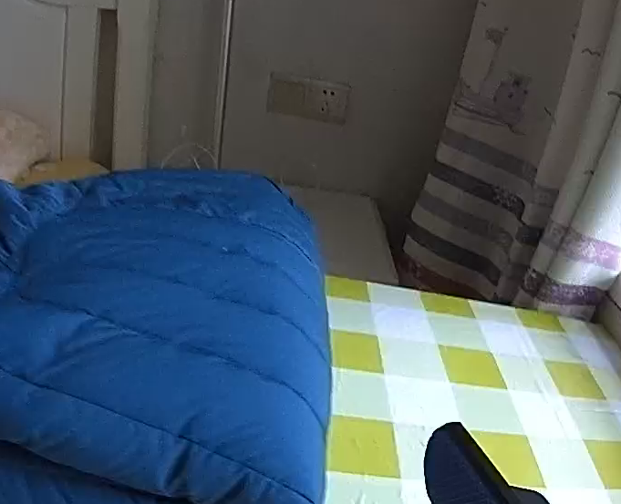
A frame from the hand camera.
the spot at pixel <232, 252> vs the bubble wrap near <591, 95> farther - Not in view.
the white nightstand near <352, 221> distance from the spot at pixel <229, 24> - 48.4 cm.
